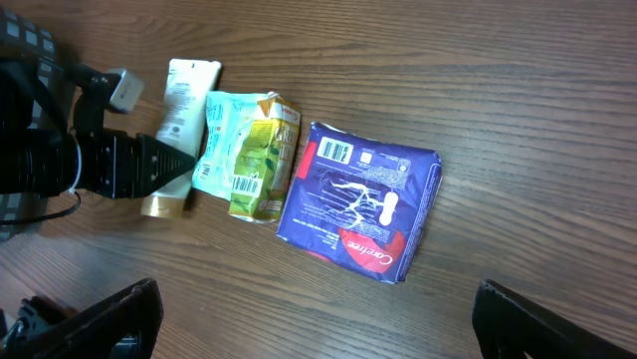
Question: Which way should the camera pan to bring the tube to the centre of the view, right or left?
(a) left
(b) right
Answer: a

Question: Scanning the picture right to left like Arabic text, which would you reach first, the purple packet seen at (361, 195) or the tube?
(a) the tube
(b) the purple packet
Answer: b

Question: In a Ken Burns effect going from the purple packet seen at (361, 195) to the green packet seen at (244, 166), does the view drift left or right?
(a) left
(b) right
Answer: a

Question: Which of the purple packet seen at (361, 195) or the tube could a straight wire from the camera reach using the shorter length?
(a) the purple packet
(b) the tube
Answer: a

